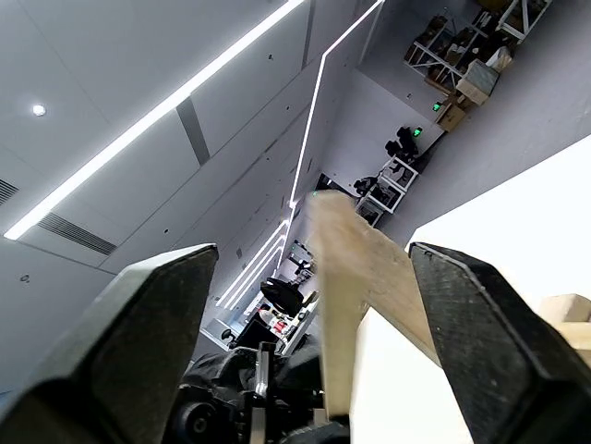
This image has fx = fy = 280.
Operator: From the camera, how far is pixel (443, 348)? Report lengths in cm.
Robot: 8.0
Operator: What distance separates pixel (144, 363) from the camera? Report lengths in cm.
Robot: 6.3
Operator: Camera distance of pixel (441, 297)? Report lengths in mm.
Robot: 80
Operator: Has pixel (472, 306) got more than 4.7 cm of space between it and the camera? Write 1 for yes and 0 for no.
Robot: 1
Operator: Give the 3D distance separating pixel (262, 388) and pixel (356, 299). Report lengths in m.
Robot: 0.121
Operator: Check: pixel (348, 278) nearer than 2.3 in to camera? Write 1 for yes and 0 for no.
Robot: 0
